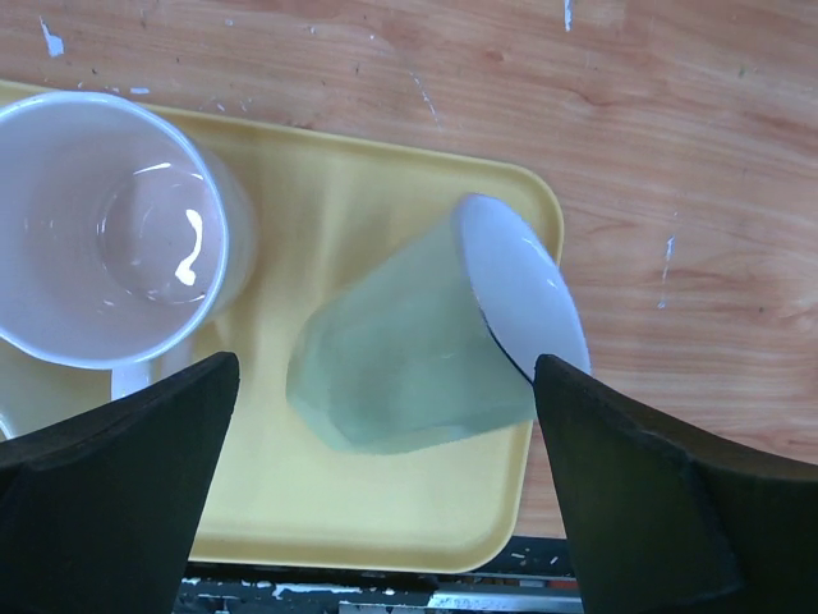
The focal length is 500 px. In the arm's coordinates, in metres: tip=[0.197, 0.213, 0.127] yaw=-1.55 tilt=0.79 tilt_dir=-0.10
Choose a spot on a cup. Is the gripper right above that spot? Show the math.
Cup: at (129, 224)
Going straight down, the gripper lands at: (367, 322)
Error right in the picture ~ -0.113 m
Error up in the picture ~ 0.049 m
Picture right, in the arm's axes = (cos(yaw), sin(yaw)) = (cos(-1.55), sin(-1.55)) = (0.021, -1.000)
Picture up, in the arm's axes = (-sin(yaw), cos(yaw)) = (1.000, 0.021)
Move = error right * picture right + error up * picture up = -0.113 * (0.021, -1.000) + 0.049 * (1.000, 0.021) = (0.047, 0.114) m
New position = tip + move = (0.197, 0.213) + (0.047, 0.114) = (0.244, 0.327) m
Distance to move = sqrt(0.047**2 + 0.114**2) = 0.123 m
Lined up (within 0.02 m)? 0.123 >= 0.02, so no
